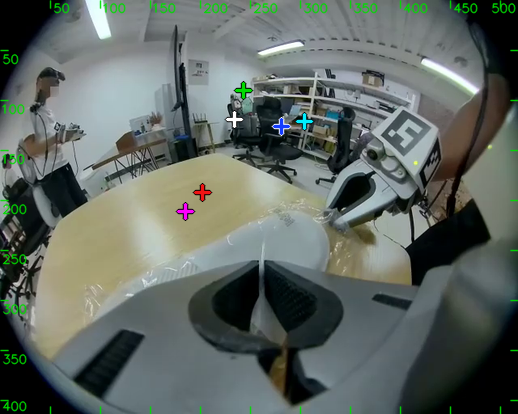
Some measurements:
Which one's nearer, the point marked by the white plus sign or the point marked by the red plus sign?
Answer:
point marked by the red plus sign
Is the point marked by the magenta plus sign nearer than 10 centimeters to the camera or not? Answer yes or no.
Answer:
no
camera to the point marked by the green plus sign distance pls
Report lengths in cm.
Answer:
266
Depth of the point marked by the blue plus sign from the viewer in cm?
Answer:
169
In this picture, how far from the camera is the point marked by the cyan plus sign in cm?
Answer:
266
